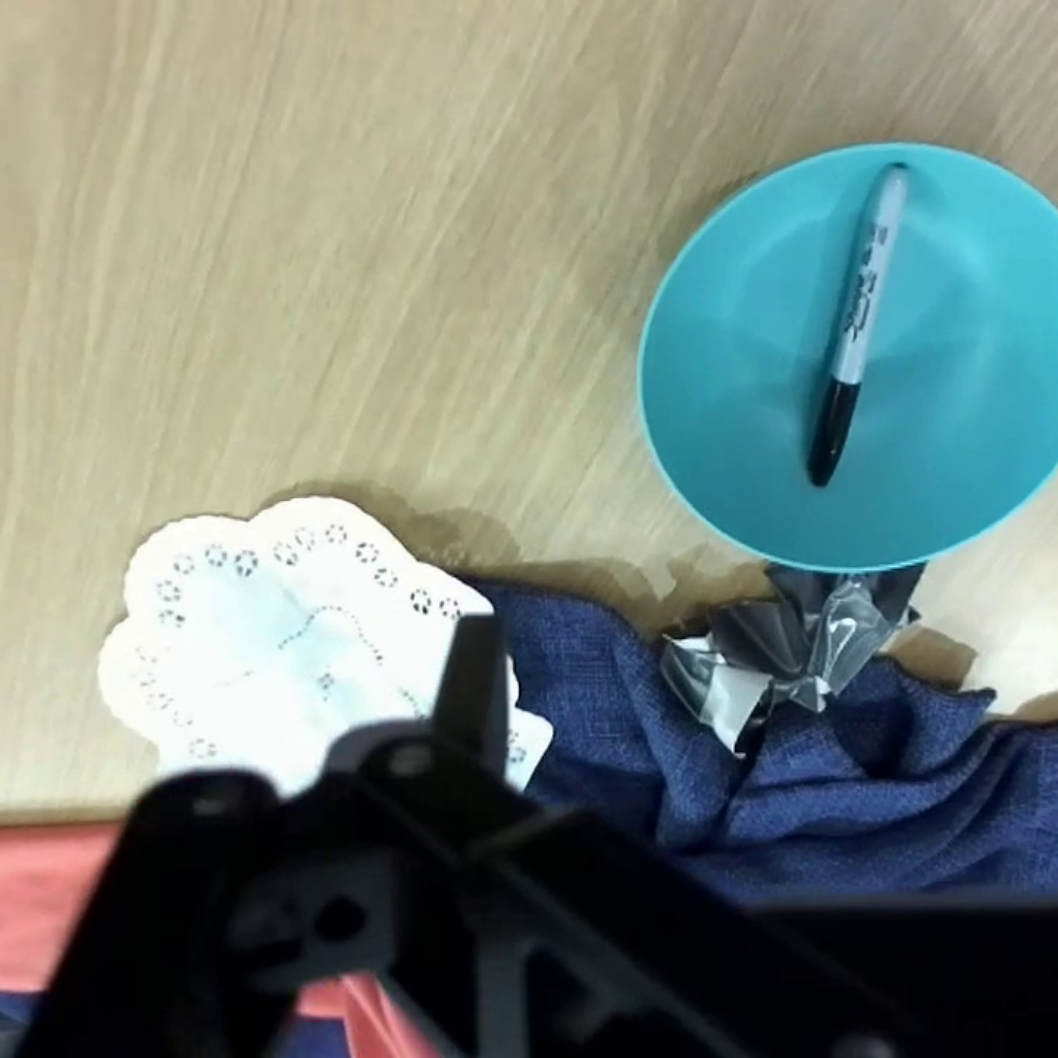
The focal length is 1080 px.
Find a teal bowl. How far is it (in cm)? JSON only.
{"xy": [985, 362], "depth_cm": 45.1}
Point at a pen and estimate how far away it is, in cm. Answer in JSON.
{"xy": [886, 203], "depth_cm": 40.7}
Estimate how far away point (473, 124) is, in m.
0.424
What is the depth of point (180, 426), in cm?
49.6
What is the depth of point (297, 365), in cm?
47.8
